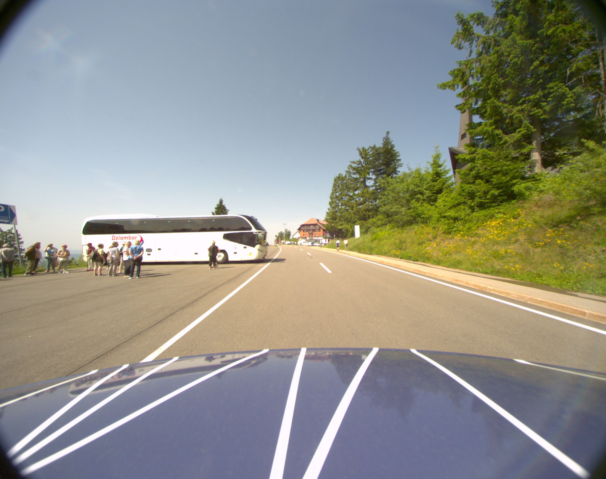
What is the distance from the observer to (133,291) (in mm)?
7513

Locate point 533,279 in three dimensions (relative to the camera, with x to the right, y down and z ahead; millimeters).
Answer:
(7823, 1292, 7245)

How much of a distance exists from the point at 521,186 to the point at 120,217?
86.5 feet

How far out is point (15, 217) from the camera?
44.3 feet

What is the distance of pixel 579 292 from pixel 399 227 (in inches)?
711

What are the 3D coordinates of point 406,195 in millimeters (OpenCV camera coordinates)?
(9122, -4125, 19030)

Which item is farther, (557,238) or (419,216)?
(419,216)

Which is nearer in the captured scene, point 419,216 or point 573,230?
point 573,230

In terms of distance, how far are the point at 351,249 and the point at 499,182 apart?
17.9m

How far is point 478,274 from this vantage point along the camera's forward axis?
9163mm

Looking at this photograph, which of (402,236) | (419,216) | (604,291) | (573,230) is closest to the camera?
(604,291)

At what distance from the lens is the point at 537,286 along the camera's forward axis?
694 cm

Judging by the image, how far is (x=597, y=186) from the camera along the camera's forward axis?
767 centimetres

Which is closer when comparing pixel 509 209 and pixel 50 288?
pixel 50 288

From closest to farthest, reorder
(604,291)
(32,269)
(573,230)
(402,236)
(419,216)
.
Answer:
(604,291)
(573,230)
(32,269)
(419,216)
(402,236)

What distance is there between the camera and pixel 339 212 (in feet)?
179

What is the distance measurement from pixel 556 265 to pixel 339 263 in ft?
32.0

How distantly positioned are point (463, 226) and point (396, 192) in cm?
750

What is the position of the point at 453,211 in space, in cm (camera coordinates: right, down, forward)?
(1034, -212, 1476)

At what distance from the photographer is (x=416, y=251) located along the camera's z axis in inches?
598

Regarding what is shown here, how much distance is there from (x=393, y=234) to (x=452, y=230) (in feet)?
28.0

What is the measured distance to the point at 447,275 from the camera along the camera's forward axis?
887 centimetres

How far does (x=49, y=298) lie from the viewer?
683 cm
